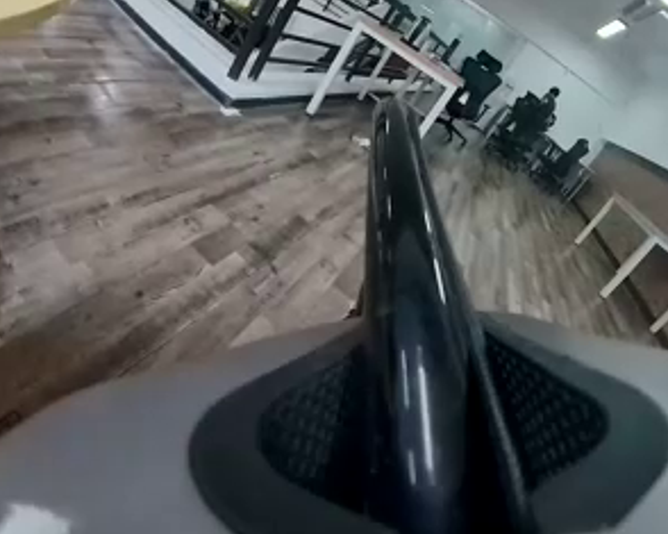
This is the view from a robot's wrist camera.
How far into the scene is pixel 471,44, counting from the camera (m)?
about 4.25 meters
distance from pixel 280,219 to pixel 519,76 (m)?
about 4.97 meters
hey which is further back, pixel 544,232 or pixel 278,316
pixel 544,232
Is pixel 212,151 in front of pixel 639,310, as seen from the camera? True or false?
true
